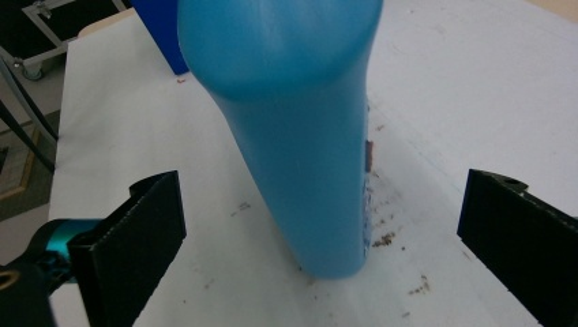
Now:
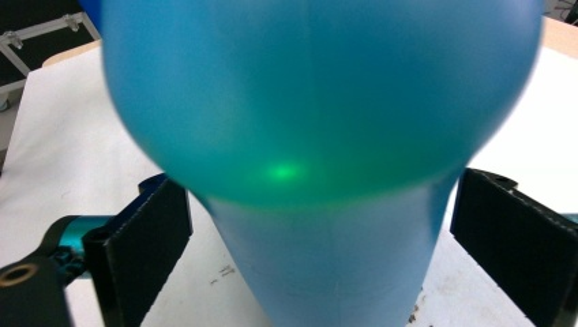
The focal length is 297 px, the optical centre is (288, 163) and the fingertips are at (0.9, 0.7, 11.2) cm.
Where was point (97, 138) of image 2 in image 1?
[134, 101]
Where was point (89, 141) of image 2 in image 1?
[127, 103]
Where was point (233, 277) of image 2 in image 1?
[249, 210]
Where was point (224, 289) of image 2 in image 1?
[241, 219]
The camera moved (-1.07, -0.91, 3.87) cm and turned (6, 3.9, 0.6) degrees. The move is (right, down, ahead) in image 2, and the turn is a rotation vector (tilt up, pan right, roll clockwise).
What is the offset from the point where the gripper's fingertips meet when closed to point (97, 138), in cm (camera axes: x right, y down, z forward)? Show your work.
In image 1: (134, 101)
Lens distortion: small
Corrected for the turn = (134, 101) rotated by (-6, -3.9, -0.6) degrees = (110, 133)
Shift in x = 110 − 97 = 13 px
Pixels from centre = 110 − 288 = -178 px
Depth = (focal length × move right − pixels from centre × move ahead) ÷ shift = (297 × (-1.07) − (-178) × 3.87) ÷ 13 = (-317.79 − (-688.86)) ÷ 13 = 371.07 ÷ 13 = 28.5 cm
Right of the camera ≈ -18.5 cm
Down from the camera ≈ -2.4 cm
From the fingertips = (right, down, depth) − fingertips = (-18.5, -2.4, 28.5) − (0.9, 0.7, 11.2) = (-19.4, -3.1, 17.3) cm
Would closing now pinch that exact spot? no
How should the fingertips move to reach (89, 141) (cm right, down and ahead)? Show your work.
In image 1: (127, 103)
Lens distortion: small, but the parallax is too slight for a reliable depth
Depth by eye ≈ 28.5 cm
Right of the camera ≈ -19.3 cm
Down from the camera ≈ -2.1 cm
From the fingertips = (right, down, depth) − fingertips = (-19.3, -2.1, 28.5) − (0.9, 0.7, 11.2) = (-20.2, -2.8, 17.3) cm
Would closing now pinch that exact spot? no
